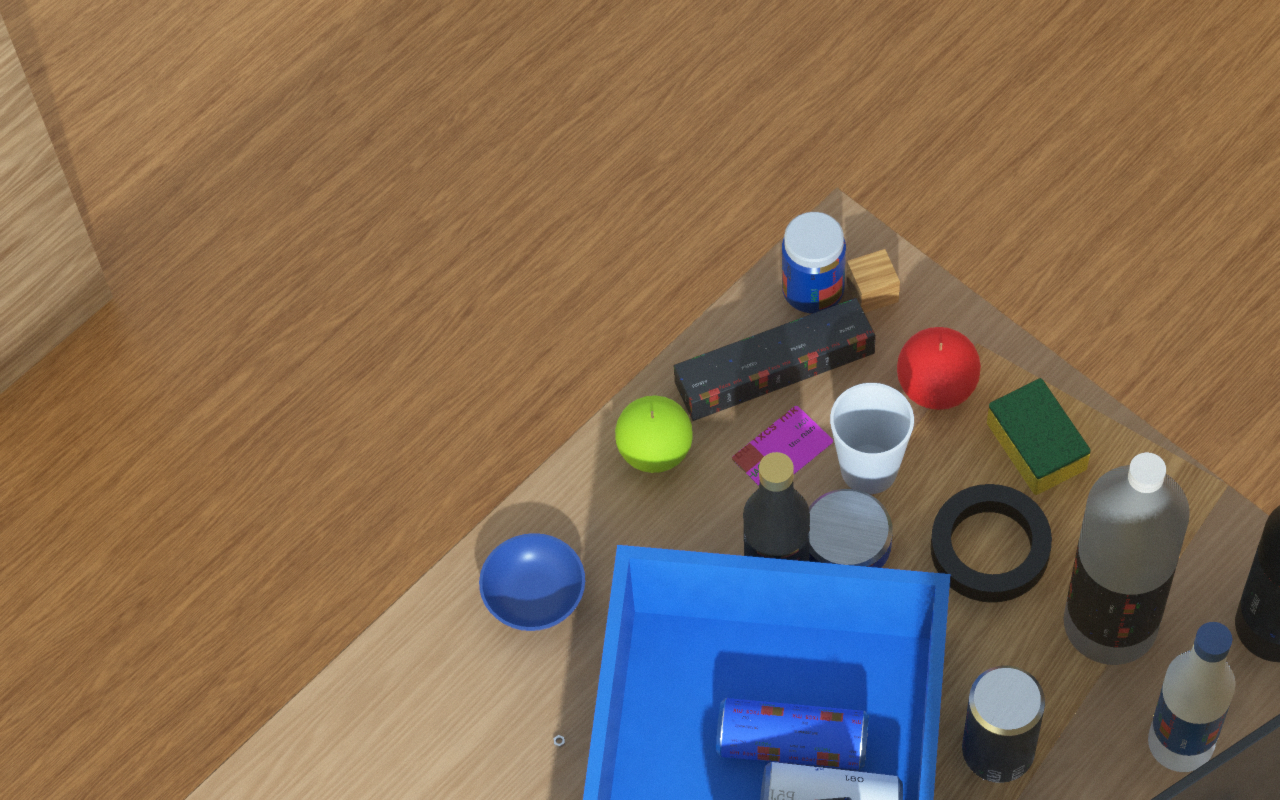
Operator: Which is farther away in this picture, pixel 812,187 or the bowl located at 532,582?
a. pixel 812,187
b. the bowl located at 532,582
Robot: a.
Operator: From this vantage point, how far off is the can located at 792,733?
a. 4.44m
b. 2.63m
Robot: b.
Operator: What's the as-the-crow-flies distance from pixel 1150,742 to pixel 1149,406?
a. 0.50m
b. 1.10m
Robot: b.
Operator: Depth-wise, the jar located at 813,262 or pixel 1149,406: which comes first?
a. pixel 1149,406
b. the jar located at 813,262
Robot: b.
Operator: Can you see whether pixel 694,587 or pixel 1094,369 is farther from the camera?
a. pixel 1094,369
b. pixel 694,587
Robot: a.
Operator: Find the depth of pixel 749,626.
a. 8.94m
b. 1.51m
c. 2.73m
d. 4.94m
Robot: c.
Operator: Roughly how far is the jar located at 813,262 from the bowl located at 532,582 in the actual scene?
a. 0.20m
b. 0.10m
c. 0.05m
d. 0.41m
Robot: d.
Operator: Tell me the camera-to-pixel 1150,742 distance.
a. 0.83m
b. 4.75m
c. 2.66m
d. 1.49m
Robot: c.
